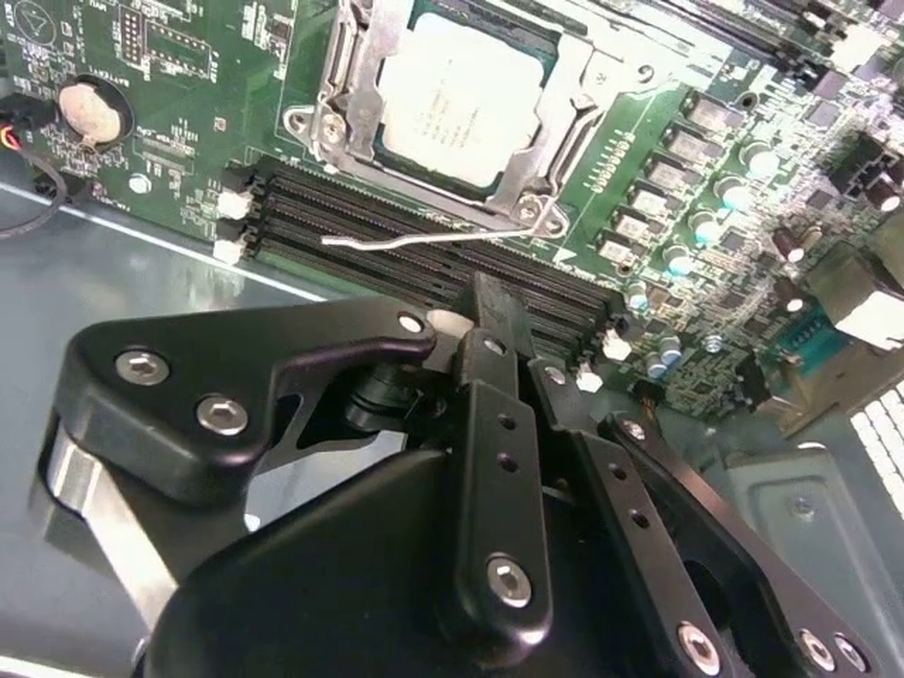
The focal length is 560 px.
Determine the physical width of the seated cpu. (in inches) 1.7
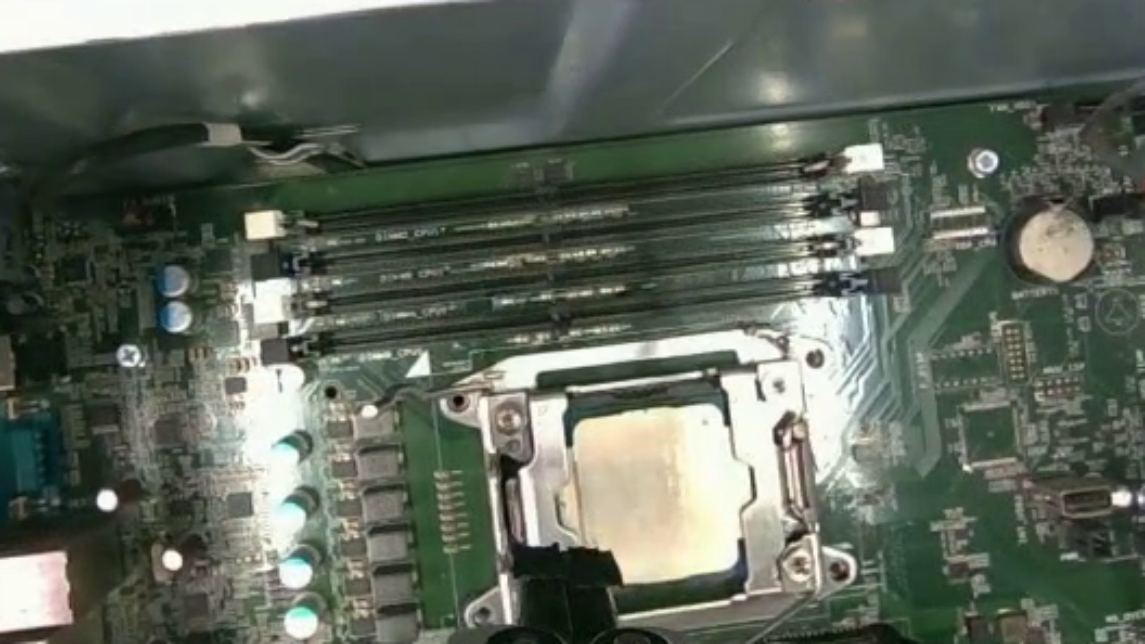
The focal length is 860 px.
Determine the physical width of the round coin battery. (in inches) 0.9
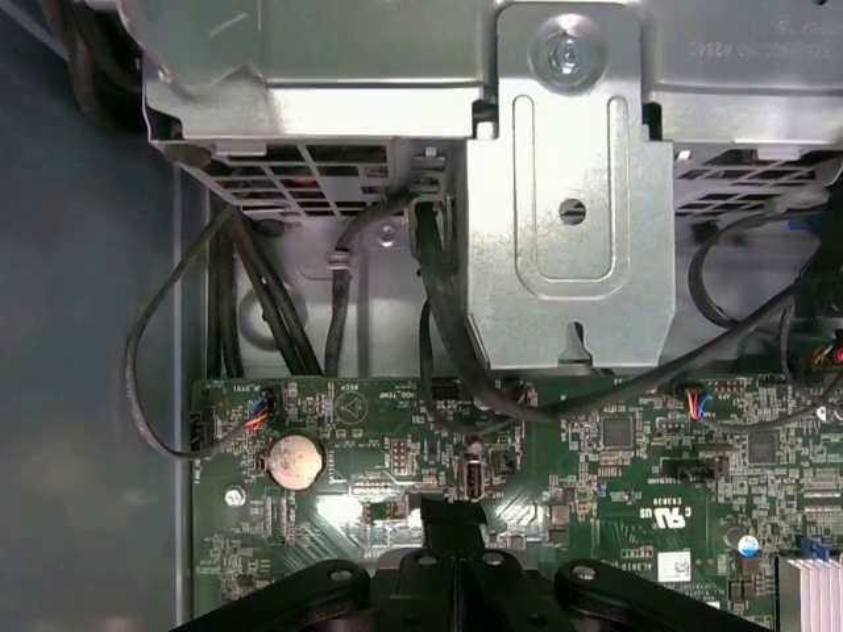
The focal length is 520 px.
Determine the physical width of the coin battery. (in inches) 0.8
